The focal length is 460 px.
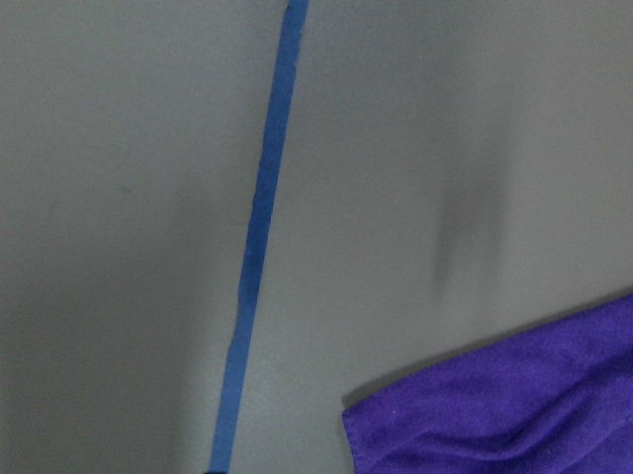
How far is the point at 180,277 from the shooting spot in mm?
218

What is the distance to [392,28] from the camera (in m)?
0.21

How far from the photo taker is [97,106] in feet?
0.68

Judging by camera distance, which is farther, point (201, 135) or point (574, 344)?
point (574, 344)

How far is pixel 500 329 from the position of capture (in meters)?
0.24

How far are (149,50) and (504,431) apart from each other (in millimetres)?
256

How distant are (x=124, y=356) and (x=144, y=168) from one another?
3.59 inches

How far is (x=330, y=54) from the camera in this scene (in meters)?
0.21

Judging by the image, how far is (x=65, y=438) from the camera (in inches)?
8.75

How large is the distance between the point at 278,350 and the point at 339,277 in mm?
47

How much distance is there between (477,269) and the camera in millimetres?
231

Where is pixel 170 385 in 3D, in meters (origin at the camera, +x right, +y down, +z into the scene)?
(-0.072, 0.074, 0.224)

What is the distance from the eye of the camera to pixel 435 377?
0.23 meters

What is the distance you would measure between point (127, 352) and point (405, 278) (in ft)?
0.46

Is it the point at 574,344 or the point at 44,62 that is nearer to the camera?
the point at 44,62

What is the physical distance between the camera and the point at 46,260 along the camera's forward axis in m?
0.21

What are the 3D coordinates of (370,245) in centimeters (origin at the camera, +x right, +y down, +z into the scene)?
(2.6, 0.5, 22.5)

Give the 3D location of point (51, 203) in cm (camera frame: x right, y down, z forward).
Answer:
(-12.2, -1.4, 20.9)

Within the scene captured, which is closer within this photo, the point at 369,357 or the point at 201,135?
the point at 201,135

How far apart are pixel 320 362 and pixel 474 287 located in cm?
8.6

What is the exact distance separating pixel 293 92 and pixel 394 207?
7.3cm
